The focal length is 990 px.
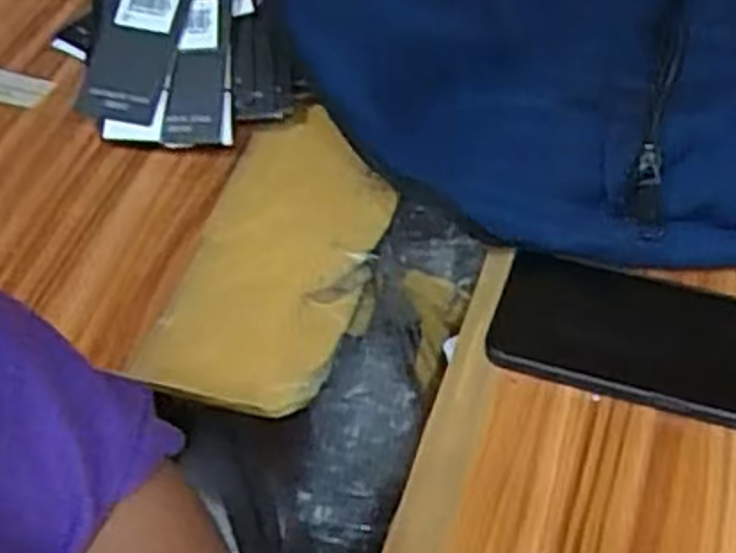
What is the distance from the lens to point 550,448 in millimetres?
481

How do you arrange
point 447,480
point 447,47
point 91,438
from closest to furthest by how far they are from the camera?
point 91,438
point 447,480
point 447,47

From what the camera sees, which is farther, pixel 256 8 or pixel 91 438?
pixel 256 8

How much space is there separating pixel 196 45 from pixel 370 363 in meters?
0.227

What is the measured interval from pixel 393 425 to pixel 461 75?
0.233 metres

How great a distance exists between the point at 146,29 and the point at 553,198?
27.1 centimetres

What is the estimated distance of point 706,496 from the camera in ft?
1.491

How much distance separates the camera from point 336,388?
0.657 metres

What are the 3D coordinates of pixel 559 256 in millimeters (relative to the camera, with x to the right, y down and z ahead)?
(106, -11, 542)

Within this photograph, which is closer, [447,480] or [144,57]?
[447,480]

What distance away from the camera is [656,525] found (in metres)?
0.449

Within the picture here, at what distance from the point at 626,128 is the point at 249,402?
254mm

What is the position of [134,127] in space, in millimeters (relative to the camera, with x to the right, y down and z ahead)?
(-135, -88, 609)

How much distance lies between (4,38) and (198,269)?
0.970ft

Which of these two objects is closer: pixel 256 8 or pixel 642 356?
pixel 642 356

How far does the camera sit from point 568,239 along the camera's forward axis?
53.9 centimetres

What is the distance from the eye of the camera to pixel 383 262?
0.555 metres

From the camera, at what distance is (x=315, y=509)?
2.328 ft

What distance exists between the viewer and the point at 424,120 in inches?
22.07

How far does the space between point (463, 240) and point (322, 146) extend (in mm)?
111

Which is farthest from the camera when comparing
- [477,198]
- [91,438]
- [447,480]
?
[477,198]

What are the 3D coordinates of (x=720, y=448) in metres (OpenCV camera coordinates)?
(0.173, 0.086, 0.472)

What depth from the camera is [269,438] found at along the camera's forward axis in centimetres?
69.0
